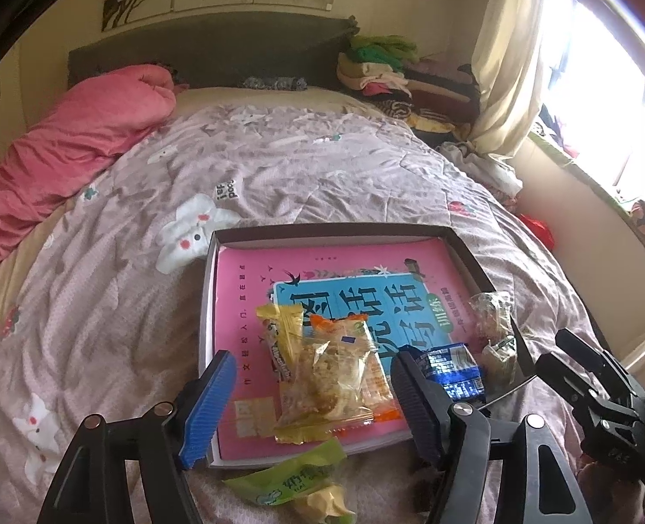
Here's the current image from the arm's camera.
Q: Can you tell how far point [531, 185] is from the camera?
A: That's 130.7 centimetres.
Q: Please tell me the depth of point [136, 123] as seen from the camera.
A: The camera is 50.8 centimetres from point [136, 123].
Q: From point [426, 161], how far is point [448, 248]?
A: I'd say 43.8 centimetres.
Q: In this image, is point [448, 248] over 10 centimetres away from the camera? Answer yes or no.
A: Yes.
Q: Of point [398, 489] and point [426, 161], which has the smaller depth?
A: Point [398, 489] sits closer.
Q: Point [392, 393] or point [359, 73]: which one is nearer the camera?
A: The nearer one is point [392, 393].
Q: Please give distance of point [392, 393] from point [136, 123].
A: It's about 78.6 centimetres.
